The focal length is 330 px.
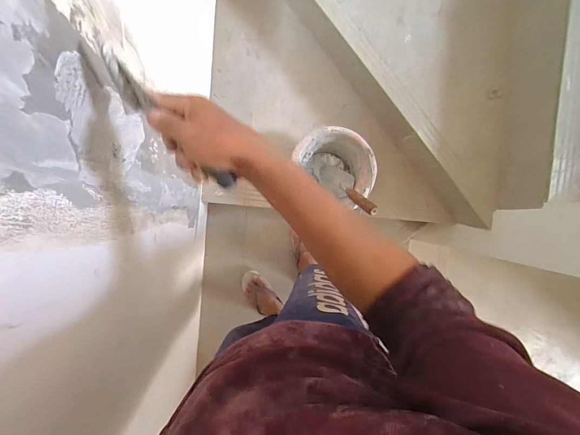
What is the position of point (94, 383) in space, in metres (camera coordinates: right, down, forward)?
(-0.264, 0.223, 0.442)

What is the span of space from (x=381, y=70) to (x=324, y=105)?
0.714 ft

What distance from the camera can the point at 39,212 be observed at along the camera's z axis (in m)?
0.314

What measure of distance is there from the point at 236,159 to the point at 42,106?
186mm

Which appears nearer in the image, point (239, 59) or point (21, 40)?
point (21, 40)

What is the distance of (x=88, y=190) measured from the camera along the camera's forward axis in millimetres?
395

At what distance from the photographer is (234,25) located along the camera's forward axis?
1.032 meters

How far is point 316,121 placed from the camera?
3.479ft

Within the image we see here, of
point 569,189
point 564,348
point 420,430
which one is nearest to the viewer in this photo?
point 420,430

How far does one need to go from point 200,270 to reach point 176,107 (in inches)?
36.74

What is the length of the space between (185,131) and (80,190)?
16.7cm

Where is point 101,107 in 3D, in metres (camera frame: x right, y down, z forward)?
(-0.235, -0.137, 0.410)

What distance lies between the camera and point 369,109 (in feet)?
3.399

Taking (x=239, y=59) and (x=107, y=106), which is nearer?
(x=107, y=106)

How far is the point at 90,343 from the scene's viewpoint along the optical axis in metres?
0.427

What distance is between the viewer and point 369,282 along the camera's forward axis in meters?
0.314

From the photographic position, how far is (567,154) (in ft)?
2.322

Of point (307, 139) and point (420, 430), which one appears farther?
point (307, 139)

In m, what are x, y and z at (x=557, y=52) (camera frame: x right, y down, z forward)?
(0.577, -0.357, 0.710)

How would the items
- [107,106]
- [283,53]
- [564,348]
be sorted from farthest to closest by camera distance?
[564,348]
[283,53]
[107,106]

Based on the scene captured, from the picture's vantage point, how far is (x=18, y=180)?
0.285 m

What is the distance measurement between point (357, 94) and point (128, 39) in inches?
28.43

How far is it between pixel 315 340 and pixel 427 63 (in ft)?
2.616
